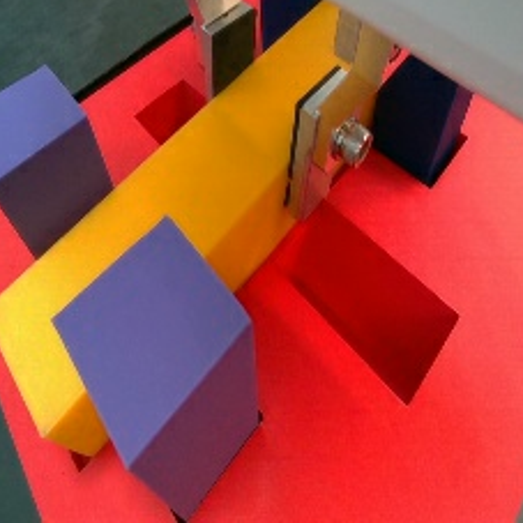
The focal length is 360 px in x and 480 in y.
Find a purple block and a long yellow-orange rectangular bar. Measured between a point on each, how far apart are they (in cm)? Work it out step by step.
Purple block: at (162, 349), depth ≈ 7.1 cm
Long yellow-orange rectangular bar: at (222, 178), depth ≈ 11.9 cm
Offset in the image plane ≈ 3.2 cm
Depth offset = 11.9 − 7.1 = 4.8 cm
Straight-line distance = √(offset in the image plane² + depth offset²) = √(3.2² + 4.8²) = 5.8 cm
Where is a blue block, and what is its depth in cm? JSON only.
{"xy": [420, 114], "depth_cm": 14.4}
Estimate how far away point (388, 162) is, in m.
0.165
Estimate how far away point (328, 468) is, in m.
0.108
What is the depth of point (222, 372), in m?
0.073
